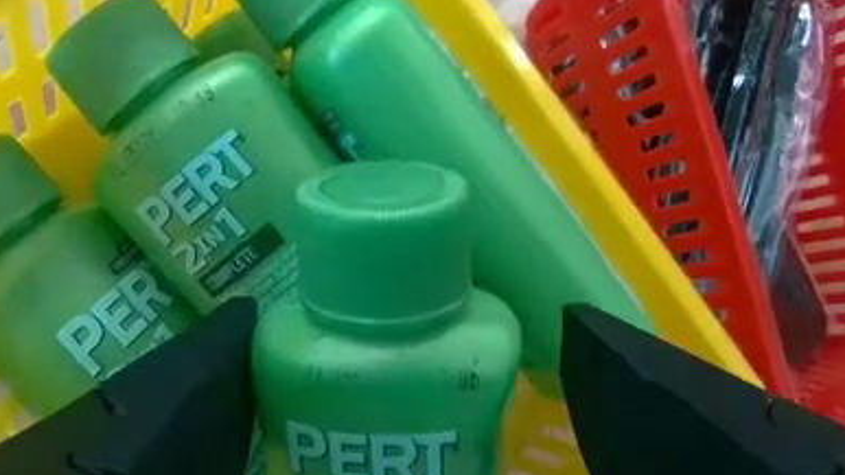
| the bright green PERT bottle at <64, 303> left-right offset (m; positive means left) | 0.048 |
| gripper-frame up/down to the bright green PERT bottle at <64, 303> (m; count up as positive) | 0.012 |
